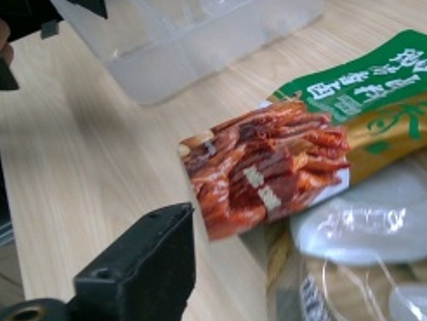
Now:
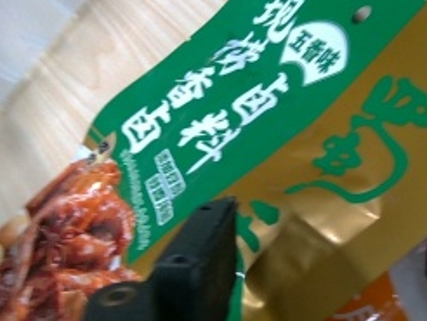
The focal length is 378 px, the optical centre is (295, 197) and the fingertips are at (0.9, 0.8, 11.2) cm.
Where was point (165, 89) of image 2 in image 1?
[335, 77]
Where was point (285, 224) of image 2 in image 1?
out of view
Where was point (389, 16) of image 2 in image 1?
out of view
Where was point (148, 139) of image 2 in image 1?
[325, 94]
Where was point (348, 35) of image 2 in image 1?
out of view
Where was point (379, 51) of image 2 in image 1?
out of view
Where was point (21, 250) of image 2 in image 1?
[224, 137]
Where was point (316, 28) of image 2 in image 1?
out of view
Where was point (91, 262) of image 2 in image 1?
[295, 133]
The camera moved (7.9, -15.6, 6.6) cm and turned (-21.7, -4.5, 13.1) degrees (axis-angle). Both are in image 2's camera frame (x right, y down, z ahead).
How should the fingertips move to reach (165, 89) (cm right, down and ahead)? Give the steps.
Same point in image 1: (335, 77)
Lens distortion: small
With the camera's turn undone = (335, 77) rotated by (21.7, 4.5, -13.1) degrees = (324, -126)
Shift in y = -126 - 89 = -215 px
Pixels from centre = -126 - 197 = -323 px
Depth = (focal length × move down - pixels from centre × move ahead) / shift = (378 × (-15.6) - (-323) × 6.6) / (-215) = (-5896.8 - (-2131.8)) / (-215) = -3765 / (-215) = 17.5 cm
Right of the camera = (x - centre x) × depth / focal length = (165 - 295) × 17.5 / 378 = -6.0 cm
Down from the camera = (y - centre y) × depth / focal length = (89 - 197) × 17.5 / 378 = -5.0 cm
From the fingertips = (right, down, depth) - fingertips = (-6.0, -5.0, 17.5) - (0.9, 0.8, 11.2) = (-6.9, -5.8, 6.3) cm
Between the fingers? no
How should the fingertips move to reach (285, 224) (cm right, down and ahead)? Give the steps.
Same point in image 1: out of view, so can't triangulate
Depth ≈ 10.9 cm
Right of the camera = (x - centre x) × depth / focal length = (285 - 295) × 10.9 / 378 = -0.3 cm
Down from the camera = (y - centre y) × depth / focal length = (224 - 197) × 10.9 / 378 = 0.8 cm
From the fingertips = (right, down, depth) - fingertips = (-0.3, 0.8, 10.9) - (0.9, 0.8, 11.2) = (-1.2, 0.0, -0.3) cm
Between the fingers? yes
